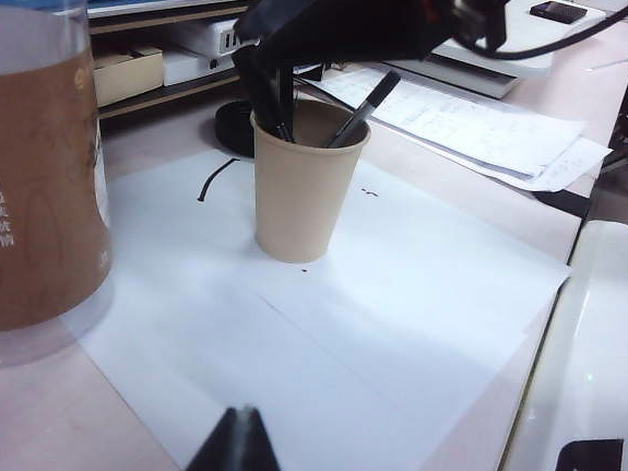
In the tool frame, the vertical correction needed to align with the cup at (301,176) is 1.5 in down.
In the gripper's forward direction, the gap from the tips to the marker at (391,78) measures 9.8 in.
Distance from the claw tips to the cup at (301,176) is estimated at 8.3 in.
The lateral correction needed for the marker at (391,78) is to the right.
